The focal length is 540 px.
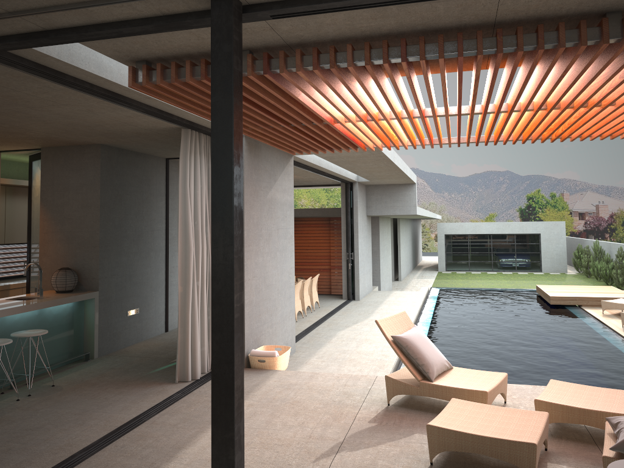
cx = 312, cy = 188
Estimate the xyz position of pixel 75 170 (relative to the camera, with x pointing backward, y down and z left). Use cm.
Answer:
(-765, -26, 335)

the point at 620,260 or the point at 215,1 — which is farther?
the point at 620,260

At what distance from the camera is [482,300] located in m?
14.6

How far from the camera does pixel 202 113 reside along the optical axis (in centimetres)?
480

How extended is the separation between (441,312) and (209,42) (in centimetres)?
1070

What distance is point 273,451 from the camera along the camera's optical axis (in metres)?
4.28

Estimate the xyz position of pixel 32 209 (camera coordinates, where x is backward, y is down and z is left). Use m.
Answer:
(-8.45, 0.33, 4.38)

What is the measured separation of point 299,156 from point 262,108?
15.6 ft

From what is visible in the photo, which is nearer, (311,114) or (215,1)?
(215,1)

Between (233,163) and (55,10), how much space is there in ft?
4.22

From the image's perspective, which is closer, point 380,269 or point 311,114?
point 311,114

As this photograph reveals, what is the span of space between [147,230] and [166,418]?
408 cm

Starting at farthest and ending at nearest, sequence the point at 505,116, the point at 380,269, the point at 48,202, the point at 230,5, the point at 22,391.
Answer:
the point at 380,269, the point at 48,202, the point at 22,391, the point at 505,116, the point at 230,5

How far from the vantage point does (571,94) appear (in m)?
4.38

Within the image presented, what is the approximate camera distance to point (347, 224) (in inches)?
588

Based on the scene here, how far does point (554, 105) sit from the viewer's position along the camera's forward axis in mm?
4563

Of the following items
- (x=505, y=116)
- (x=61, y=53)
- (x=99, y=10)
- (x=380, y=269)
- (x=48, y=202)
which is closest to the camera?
(x=99, y=10)

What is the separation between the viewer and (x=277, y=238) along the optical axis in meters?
8.18

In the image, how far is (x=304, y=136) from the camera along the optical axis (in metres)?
6.00

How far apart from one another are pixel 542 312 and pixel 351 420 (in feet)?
29.8

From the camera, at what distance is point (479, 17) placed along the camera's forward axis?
3092mm

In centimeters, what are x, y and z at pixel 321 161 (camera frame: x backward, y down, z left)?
(-1098, -56, -19)

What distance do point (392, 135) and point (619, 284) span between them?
18.9m
